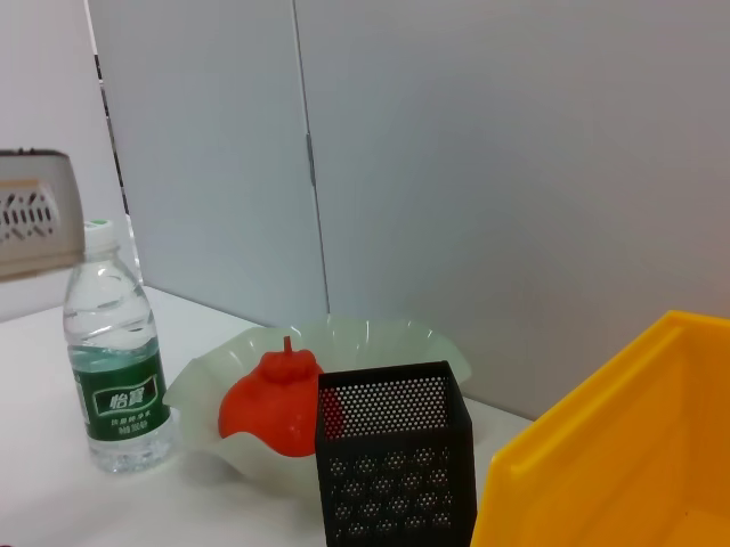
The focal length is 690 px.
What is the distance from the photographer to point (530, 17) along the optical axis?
1.432ft

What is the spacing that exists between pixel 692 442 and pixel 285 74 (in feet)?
1.45

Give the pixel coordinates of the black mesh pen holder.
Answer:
(394, 468)

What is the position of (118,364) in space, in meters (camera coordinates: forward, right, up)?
(0.470, -0.172, -0.060)

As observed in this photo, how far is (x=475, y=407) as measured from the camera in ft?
1.79

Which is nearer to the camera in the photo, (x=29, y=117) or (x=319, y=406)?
(x=319, y=406)

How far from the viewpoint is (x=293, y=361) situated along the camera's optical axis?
0.48 m

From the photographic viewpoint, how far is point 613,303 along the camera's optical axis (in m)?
0.45

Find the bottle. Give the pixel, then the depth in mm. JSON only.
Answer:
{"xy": [114, 352], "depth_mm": 469}

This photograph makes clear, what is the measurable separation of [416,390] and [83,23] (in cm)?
71.6

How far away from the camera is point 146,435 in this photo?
1.607 feet

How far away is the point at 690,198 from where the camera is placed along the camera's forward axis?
395 mm

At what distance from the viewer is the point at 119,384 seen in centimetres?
47.2

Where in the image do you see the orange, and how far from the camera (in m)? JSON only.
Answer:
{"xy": [273, 398], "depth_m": 0.473}

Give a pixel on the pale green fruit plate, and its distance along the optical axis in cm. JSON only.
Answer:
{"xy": [205, 389], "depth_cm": 51.6}

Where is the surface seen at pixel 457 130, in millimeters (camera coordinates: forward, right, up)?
(499, 62, 104)

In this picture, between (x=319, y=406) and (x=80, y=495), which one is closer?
(x=319, y=406)

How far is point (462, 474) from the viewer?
31.2cm

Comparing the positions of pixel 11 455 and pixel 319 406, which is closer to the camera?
pixel 319 406

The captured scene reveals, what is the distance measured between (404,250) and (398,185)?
54mm

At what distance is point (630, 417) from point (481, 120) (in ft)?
0.78
